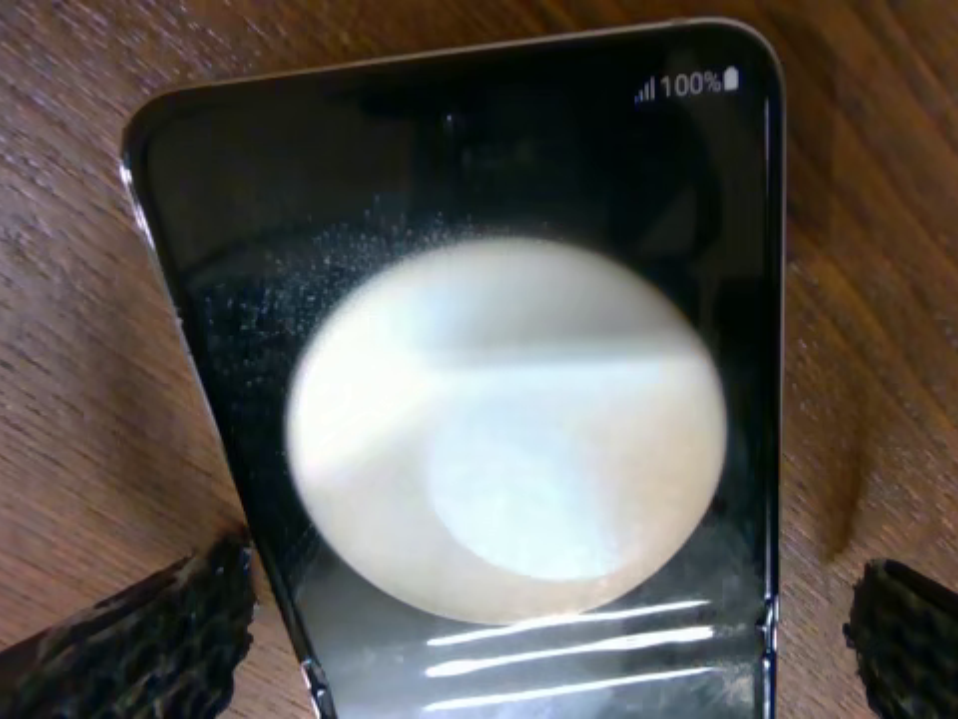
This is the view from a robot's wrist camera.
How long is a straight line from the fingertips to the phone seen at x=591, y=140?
6.3 centimetres.
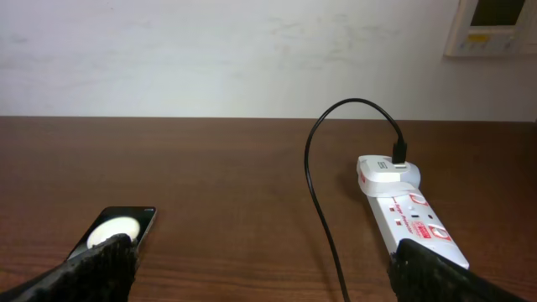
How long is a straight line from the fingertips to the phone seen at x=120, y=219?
31.1 centimetres.
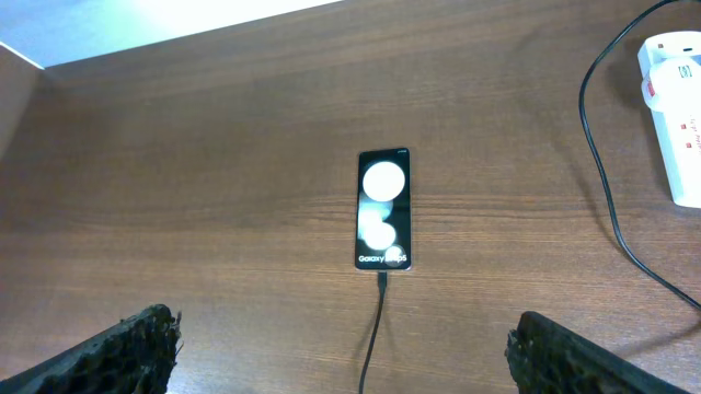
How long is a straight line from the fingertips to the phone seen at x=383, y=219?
36.9 centimetres.
